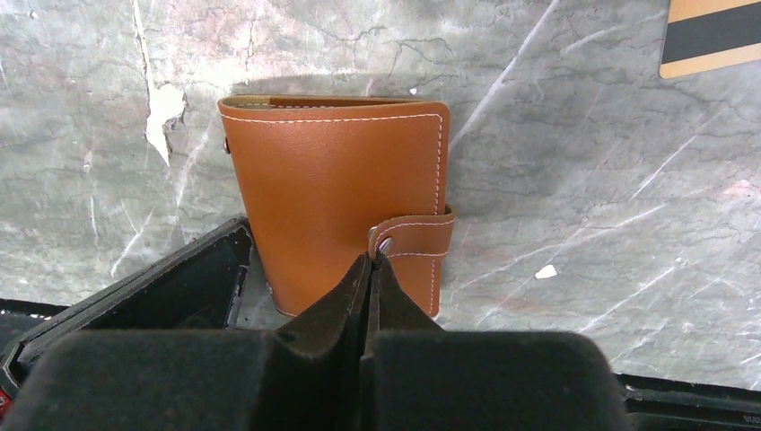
**In gripper-forward terms, how far away is the gold-orange credit card from the tips?**
approx. 4.0 centimetres

**Lateral offset direction of the gold-orange credit card relative to the TCP: left or right?**
right

